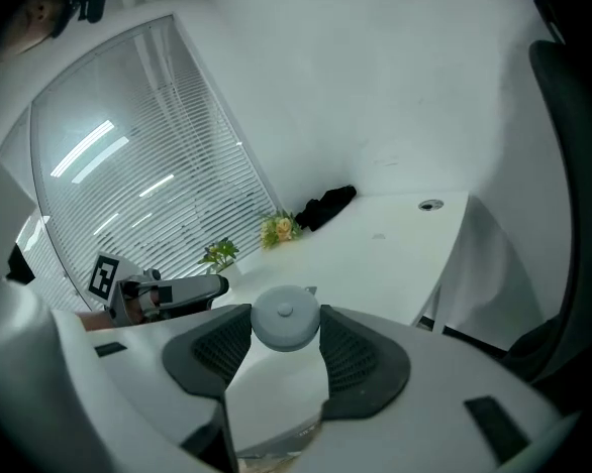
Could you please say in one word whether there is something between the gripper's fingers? Yes
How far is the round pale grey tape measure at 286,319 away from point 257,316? About 2.1 cm.
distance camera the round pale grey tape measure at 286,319 About 10.0 cm.
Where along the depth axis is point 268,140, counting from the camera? About 60.9 cm.
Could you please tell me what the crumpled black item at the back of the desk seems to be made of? It seems to be made of soft fabric.
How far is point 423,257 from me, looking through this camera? About 21.9 cm.
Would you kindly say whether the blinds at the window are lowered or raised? The blinds are lowered.
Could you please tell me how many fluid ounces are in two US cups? 16 fluid ounces
